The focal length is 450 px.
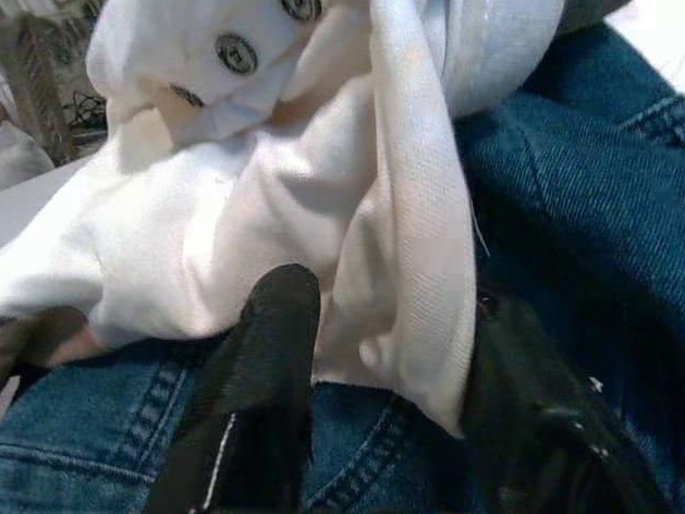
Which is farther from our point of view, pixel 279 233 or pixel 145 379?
pixel 145 379

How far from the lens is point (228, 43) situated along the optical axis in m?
0.10

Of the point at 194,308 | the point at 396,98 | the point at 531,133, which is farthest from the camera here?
the point at 194,308

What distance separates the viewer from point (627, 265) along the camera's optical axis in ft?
0.25

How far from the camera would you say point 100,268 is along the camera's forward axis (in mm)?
135

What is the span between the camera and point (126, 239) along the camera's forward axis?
130 mm

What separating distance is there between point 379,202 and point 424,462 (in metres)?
0.08

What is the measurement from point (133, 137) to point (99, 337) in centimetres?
7.2

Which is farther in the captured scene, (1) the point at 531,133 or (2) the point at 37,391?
(2) the point at 37,391

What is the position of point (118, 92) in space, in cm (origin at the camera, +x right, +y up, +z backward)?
(-6.9, 5.1, -13.7)

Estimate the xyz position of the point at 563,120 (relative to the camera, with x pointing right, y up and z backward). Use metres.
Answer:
(0.048, 0.030, -0.096)

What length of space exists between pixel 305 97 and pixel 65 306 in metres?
0.12

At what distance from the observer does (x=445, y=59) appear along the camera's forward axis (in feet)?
0.24

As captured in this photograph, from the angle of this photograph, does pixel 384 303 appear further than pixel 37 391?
No

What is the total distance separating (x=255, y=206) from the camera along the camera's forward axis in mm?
108

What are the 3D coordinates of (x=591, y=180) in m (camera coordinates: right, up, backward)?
(0.046, 0.014, -0.081)

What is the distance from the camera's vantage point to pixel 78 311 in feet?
0.51

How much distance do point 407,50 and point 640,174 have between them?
0.05m

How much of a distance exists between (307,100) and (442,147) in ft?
0.16

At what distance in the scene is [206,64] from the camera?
11.0cm

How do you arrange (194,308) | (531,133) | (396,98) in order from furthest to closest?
(194,308) → (531,133) → (396,98)

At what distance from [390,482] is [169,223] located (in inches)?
3.79

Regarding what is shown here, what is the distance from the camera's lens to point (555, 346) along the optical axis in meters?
0.07
